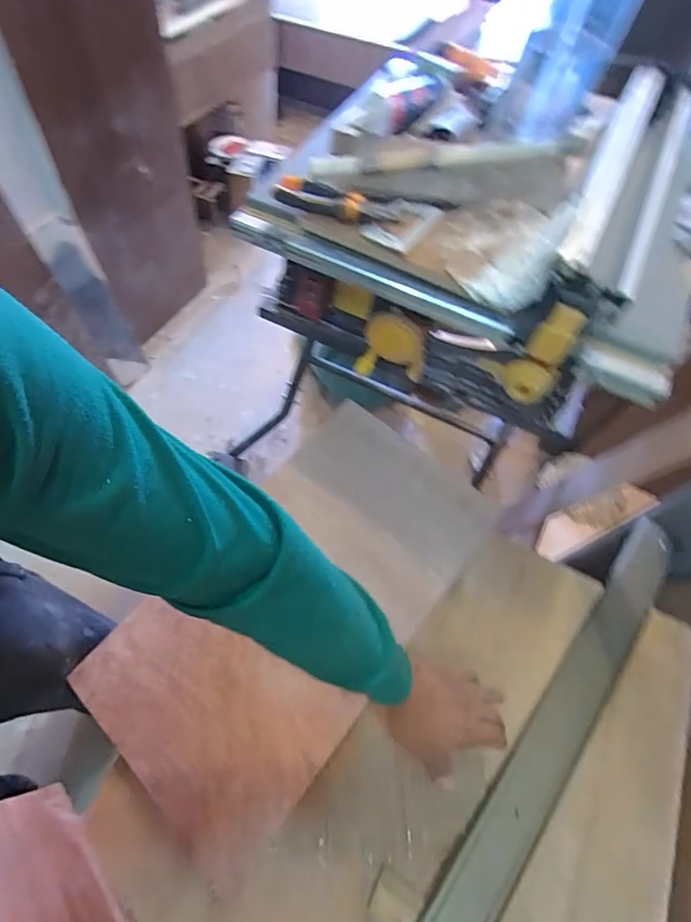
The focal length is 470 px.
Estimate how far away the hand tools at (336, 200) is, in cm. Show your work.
Edge pixels: (275, 185), (397, 221)
True size ≈ 18.5 cm
Apparent size = sqrt((397 - 275)^2 + (221 - 185)^2) = 127 px
Distance from the camera = focal length * true size / apparent size = 470 * 18.5 / 127 = 68.5 cm
